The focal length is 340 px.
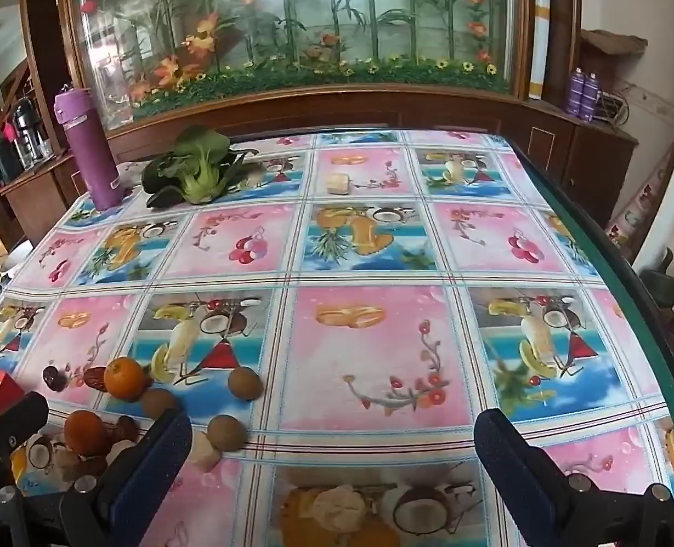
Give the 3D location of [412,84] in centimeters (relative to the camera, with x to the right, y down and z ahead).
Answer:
(28.6, -73.9, 113.9)

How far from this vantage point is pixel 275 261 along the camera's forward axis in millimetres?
317

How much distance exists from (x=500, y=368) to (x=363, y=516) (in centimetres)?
14.3

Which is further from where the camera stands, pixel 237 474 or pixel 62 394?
pixel 62 394

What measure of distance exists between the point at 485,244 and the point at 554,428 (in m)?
0.201

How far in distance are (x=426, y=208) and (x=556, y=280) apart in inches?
6.71

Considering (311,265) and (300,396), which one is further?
(311,265)

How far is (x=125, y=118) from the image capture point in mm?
1133

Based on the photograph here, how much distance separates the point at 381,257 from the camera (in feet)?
1.030

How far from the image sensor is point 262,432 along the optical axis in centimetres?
19.1

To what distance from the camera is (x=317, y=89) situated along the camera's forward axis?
3.653ft

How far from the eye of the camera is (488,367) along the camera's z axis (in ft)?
0.715

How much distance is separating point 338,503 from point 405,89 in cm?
128.6

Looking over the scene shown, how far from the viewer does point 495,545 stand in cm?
12.5

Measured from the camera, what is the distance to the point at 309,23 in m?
1.015

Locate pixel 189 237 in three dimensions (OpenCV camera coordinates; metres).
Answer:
(-0.170, -0.045, 0.365)

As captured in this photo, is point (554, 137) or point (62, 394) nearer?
point (62, 394)

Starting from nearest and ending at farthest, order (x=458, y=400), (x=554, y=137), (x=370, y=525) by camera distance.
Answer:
(x=370, y=525)
(x=458, y=400)
(x=554, y=137)

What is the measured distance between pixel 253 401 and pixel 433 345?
0.440ft

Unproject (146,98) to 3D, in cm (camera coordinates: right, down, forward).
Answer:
(-76.8, -74.7, 109.6)

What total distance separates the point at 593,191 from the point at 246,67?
152.7 cm

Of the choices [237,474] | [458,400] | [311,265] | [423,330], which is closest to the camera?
[237,474]

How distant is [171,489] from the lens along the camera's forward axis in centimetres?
15.8
